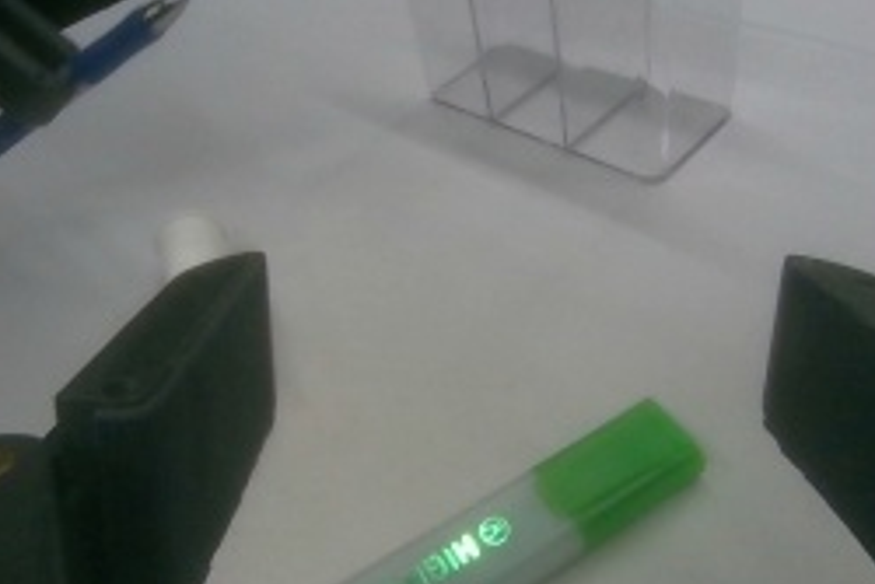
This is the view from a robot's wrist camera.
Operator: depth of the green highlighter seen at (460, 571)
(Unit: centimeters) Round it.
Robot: 18
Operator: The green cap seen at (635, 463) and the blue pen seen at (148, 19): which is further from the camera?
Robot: blue pen
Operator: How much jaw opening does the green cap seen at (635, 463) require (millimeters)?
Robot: 23
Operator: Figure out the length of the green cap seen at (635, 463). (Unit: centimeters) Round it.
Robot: 4
